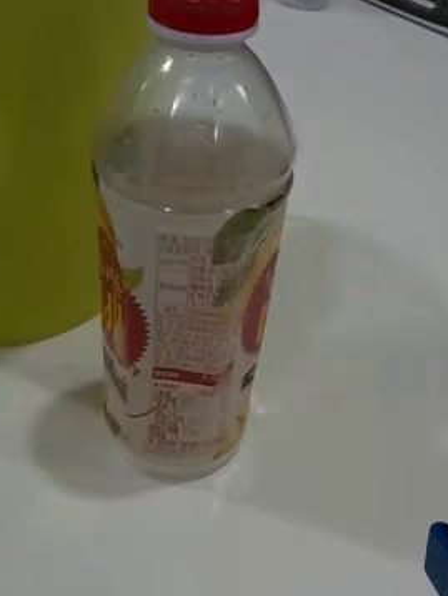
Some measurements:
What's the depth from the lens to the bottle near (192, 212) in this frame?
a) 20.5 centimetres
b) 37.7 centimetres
a)
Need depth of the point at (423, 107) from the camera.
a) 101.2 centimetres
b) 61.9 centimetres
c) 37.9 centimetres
b)
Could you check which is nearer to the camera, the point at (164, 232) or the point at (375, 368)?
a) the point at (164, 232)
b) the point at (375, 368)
a)
